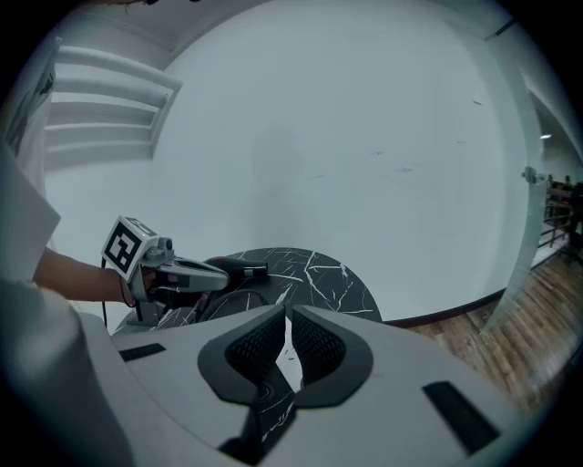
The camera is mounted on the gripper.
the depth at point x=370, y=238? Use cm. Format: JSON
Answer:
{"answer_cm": 58.9}
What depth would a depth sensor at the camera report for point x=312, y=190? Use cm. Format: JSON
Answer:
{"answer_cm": 59.3}
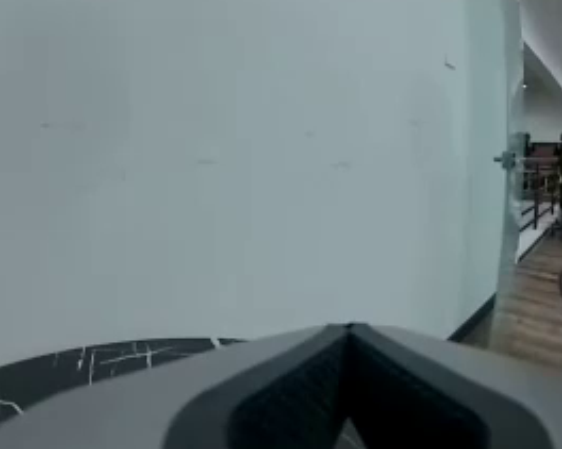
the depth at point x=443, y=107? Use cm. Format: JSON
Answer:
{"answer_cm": 110.5}
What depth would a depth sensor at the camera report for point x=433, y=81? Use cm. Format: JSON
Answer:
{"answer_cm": 103.9}
